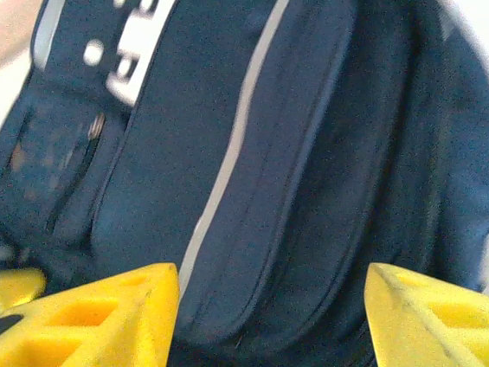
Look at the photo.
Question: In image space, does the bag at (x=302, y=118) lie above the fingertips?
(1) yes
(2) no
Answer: (1) yes

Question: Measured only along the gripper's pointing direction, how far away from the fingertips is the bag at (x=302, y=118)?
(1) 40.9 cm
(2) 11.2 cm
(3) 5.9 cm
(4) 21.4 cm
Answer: (2) 11.2 cm

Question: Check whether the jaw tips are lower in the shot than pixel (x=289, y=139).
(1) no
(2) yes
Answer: (2) yes

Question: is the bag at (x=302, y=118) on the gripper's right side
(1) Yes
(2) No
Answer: (1) Yes

